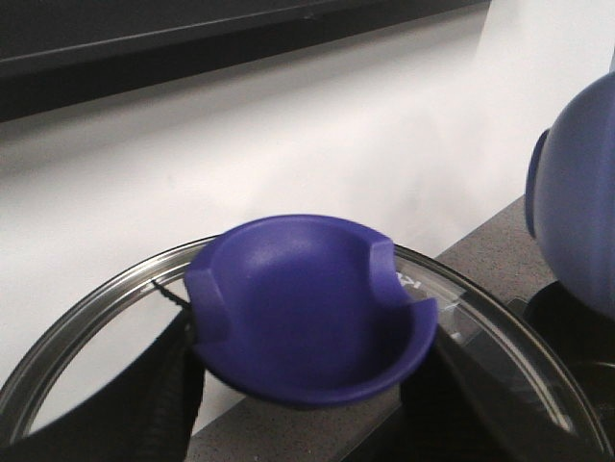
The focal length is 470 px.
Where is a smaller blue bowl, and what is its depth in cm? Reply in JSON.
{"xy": [308, 321], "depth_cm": 11.0}
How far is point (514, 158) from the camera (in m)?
0.641
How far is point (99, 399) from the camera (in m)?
0.073
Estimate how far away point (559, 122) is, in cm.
24.5
